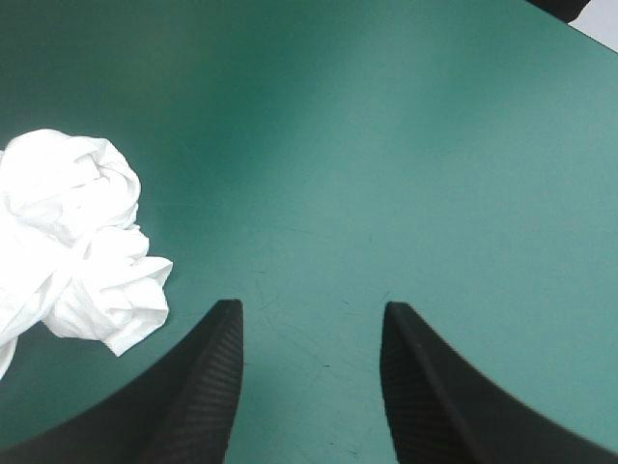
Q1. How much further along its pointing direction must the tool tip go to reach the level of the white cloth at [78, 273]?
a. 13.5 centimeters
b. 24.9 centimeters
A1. b

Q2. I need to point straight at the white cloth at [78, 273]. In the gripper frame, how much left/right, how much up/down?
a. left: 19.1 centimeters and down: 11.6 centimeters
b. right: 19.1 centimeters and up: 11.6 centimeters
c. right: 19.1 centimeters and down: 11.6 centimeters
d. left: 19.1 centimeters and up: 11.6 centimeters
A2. a

